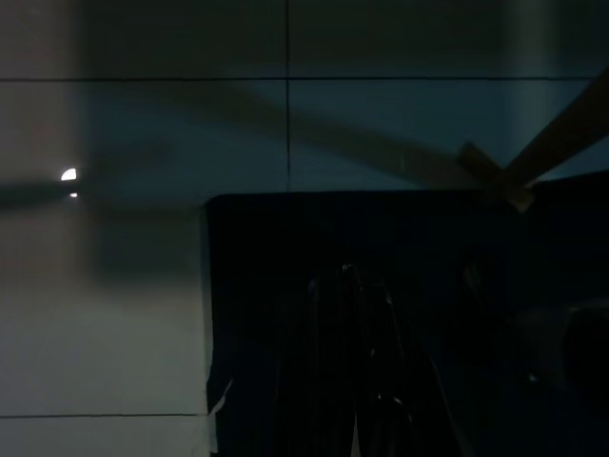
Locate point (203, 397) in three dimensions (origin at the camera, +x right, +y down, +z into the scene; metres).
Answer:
(-0.196, 0.297, 0.652)

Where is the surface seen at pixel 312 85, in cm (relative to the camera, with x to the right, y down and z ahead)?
(-0.8, -24.8, 68.7)

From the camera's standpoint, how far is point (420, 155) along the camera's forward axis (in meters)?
0.682

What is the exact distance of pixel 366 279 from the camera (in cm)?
9.0

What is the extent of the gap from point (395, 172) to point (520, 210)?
0.230 metres

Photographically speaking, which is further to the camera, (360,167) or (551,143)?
(360,167)

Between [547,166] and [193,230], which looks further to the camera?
[193,230]

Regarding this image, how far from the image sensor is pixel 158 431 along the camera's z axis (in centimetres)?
64.9

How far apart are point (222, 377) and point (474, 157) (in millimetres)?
583

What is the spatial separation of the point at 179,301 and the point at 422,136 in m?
0.510

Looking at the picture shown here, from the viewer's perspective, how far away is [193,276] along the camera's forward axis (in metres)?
0.659

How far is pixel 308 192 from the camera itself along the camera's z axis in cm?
67.6

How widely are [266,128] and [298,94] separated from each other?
0.269 ft

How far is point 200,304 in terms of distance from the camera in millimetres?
655

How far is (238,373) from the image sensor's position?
0.656 m

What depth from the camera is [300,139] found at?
2.235 ft

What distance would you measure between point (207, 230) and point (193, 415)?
1.042 feet

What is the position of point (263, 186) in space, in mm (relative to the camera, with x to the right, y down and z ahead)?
(-94, -67, 673)

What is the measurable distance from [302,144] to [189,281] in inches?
12.14

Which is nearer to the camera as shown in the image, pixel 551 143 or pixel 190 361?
pixel 551 143

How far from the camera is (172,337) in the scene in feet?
2.144
